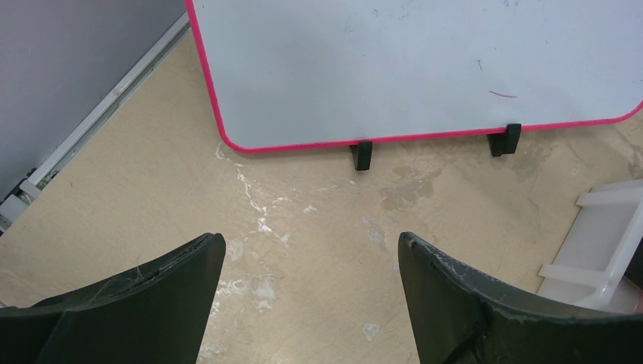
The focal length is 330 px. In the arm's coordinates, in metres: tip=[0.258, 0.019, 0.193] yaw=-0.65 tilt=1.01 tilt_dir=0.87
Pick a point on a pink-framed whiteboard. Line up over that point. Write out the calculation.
Pink-framed whiteboard: at (334, 72)
Going straight down, the gripper lands at: (302, 241)
Gap right in the image ≈ 0.023 m
Gap up in the image ≈ 0.140 m
Image right, in the arm's axes = (cos(yaw), sin(yaw)) = (cos(-0.65), sin(-0.65)) = (0.796, -0.605)
Image up, in the arm's axes = (-sin(yaw), cos(yaw)) = (0.605, 0.796)
Move = gap right × image right + gap up × image up = 0.023 × (0.796, -0.605) + 0.140 × (0.605, 0.796) = (0.103, 0.098) m
Goal = tip + move = (0.258, 0.019) + (0.103, 0.098) = (0.361, 0.117) m
Distance to move = √(0.103² + 0.098²) = 0.142 m
Lined up to begin with (within 0.02 m)? 0.142 ≥ 0.02, so no
